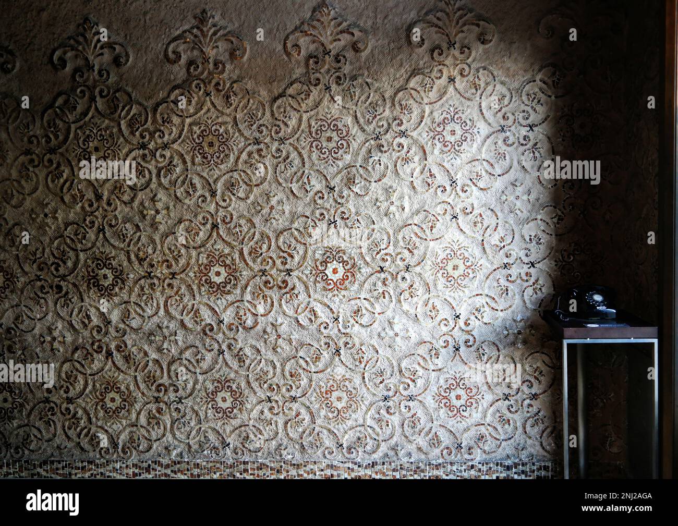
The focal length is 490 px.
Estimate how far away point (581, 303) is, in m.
2.137
